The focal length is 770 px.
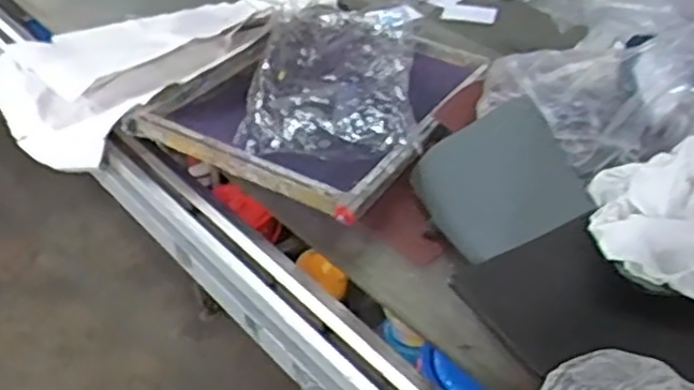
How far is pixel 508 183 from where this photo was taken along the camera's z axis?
3.164 ft

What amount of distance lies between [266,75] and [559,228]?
1.646ft

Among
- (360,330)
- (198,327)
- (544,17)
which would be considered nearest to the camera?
(360,330)

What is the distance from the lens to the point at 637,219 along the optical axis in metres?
0.835

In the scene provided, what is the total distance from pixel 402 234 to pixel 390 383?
278 mm

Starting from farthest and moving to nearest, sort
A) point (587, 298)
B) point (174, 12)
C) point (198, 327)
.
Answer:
1. point (198, 327)
2. point (174, 12)
3. point (587, 298)

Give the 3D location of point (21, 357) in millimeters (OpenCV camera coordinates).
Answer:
(-726, 364, 1720)

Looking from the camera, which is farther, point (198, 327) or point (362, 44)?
point (198, 327)

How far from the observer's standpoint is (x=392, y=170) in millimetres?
1037

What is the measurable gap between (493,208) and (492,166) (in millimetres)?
64

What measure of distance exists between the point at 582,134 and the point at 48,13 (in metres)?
1.138

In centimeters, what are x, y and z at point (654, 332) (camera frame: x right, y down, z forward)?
(30.5, 13.7, 75.0)

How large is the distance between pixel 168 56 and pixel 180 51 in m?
0.021

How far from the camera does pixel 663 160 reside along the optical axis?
0.896 metres

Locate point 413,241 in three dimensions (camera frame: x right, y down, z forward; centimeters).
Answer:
(8.8, 6.2, 101.1)

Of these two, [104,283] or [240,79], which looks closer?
[240,79]

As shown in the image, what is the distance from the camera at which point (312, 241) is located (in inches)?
41.35

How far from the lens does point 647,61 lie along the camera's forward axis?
977 mm

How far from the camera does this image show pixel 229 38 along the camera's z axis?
4.369ft

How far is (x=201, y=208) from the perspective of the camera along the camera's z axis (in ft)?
3.402

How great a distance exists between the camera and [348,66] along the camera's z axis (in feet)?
4.104

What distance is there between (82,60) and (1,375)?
30.83 inches

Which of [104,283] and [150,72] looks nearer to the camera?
[150,72]
